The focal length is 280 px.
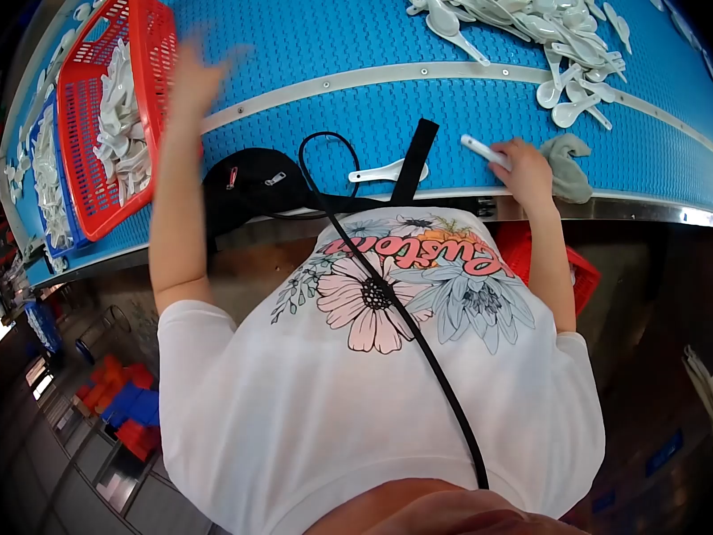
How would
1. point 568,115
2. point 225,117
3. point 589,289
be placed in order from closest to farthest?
1. point 568,115
2. point 225,117
3. point 589,289

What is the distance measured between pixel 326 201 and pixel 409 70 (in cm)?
25.9

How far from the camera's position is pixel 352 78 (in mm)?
367

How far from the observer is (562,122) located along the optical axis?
1.022 feet

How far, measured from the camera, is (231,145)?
441 millimetres

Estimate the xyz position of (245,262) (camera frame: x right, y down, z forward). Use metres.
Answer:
(-0.573, -0.031, 1.342)

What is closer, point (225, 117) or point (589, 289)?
point (225, 117)

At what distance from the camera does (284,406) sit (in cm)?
16.0

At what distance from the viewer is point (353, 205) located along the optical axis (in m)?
0.41

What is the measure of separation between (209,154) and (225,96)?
0.12 m

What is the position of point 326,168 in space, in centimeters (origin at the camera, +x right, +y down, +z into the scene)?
(-4.9, -16.6, 44.0)

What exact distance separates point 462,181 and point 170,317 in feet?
1.51

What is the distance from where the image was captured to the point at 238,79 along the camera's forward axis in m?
0.38

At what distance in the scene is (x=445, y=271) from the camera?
233 mm

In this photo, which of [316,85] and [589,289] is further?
[589,289]

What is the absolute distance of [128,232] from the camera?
0.57 m

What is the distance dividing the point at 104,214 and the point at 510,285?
78.0 cm

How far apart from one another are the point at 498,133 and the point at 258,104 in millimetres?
414

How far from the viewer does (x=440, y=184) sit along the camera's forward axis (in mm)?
427

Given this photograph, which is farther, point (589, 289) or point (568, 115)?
point (589, 289)

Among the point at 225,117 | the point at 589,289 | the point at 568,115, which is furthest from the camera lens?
the point at 589,289

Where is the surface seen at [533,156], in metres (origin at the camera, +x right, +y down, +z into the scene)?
(0.255, -0.163, 0.311)

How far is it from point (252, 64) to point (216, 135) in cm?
15.6
